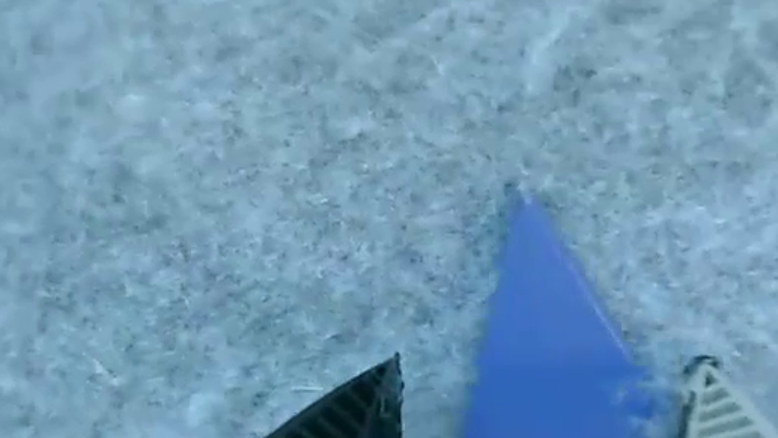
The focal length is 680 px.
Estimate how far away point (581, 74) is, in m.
0.108
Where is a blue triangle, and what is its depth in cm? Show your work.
Position in the image: (539, 377)
Opposite edges: (478, 360), (671, 404)
Size in the image = √((671 − 478)² + (404 − 360)²) = 198 px
True size ≈ 3.5 cm
Depth = focal length × true size ÷ size in the image = 680 × 3.5 ÷ 198 = 12.0 cm
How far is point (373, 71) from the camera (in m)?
0.111
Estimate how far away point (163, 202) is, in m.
0.123
